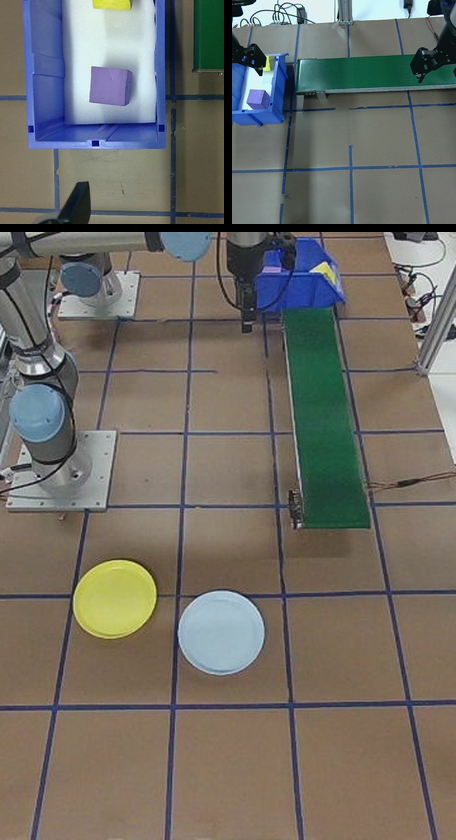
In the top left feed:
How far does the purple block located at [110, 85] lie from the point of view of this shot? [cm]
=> About 39.1 cm.
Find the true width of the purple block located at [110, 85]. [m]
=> About 0.069 m.
